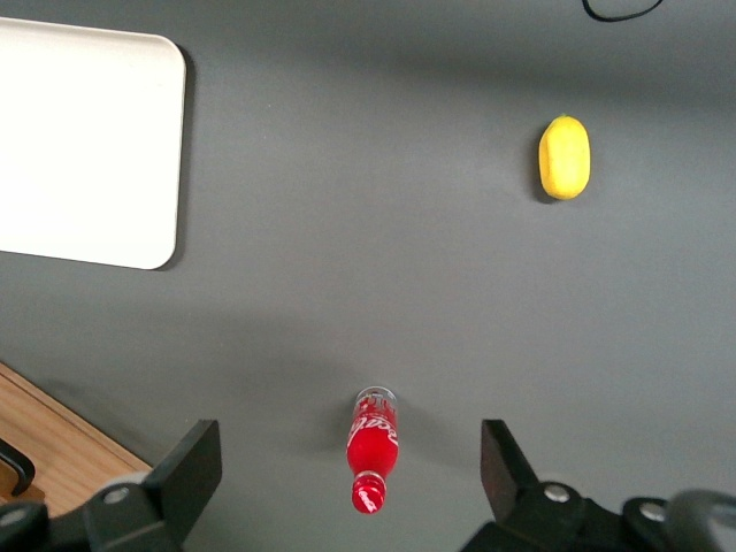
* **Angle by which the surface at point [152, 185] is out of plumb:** 89°
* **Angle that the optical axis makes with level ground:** 82°
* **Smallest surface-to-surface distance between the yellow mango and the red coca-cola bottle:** 0.286 m
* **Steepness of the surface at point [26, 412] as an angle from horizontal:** 89°
